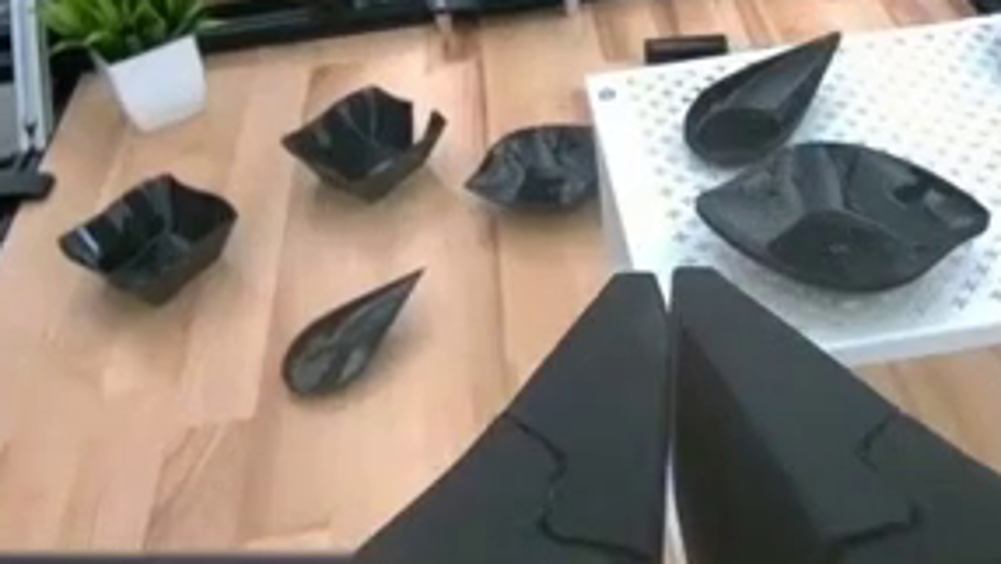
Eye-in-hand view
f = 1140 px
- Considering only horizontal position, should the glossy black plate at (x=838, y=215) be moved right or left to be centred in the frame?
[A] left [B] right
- [A] left
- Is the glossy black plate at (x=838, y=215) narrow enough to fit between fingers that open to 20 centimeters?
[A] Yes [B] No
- [A] Yes
